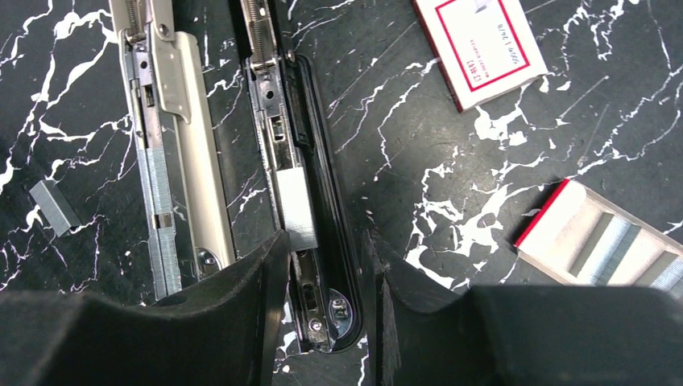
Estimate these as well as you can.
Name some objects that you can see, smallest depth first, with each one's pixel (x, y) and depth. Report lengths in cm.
silver staple strip: [617, 231]; 15.4 cm
silver staple strip: [296, 211]; 15.4 cm
red and white box: [486, 50]; 15.4 cm
silver staple strip: [613, 260]; 15.5 cm
red and white box: [565, 227]; 15.5 cm
silver staple strip: [166, 236]; 17.2 cm
silver staple strip: [159, 180]; 17.2 cm
silver staple strip: [52, 203]; 21.5 cm

